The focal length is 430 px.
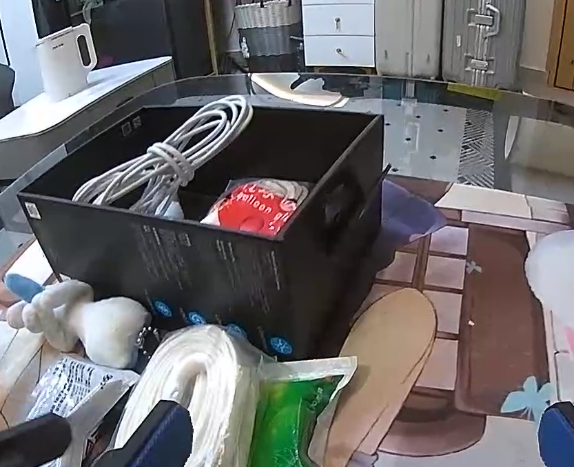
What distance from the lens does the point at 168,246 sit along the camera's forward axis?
0.534ft

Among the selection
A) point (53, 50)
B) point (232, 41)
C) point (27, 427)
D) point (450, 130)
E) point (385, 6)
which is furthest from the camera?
point (232, 41)

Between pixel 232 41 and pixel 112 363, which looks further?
pixel 232 41

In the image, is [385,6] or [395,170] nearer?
[395,170]

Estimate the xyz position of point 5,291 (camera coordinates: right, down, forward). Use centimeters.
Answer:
(-21.1, 3.3, 26.0)

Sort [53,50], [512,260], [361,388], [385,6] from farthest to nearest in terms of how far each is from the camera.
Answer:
1. [385,6]
2. [53,50]
3. [512,260]
4. [361,388]

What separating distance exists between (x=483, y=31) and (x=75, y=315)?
6.000 ft

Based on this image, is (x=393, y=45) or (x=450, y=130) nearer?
(x=450, y=130)

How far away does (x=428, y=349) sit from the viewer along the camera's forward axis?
0.587ft

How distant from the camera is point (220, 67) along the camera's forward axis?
2389 millimetres

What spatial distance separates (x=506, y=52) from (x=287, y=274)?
1827 mm

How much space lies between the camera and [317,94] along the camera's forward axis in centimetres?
51.6

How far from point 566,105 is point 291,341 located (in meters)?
0.510

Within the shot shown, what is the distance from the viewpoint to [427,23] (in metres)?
1.611

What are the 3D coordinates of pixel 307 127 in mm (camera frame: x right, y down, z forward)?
(11, -62, 245)

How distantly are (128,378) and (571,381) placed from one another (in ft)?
0.654

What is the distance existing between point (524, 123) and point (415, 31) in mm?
1489

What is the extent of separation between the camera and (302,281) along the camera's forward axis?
15.6 centimetres

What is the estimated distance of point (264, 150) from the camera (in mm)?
268

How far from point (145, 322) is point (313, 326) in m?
0.084

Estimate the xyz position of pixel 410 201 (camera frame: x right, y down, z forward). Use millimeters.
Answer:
(83, -23, 279)

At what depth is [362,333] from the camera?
19.2 centimetres

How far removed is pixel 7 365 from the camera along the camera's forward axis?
0.203 m
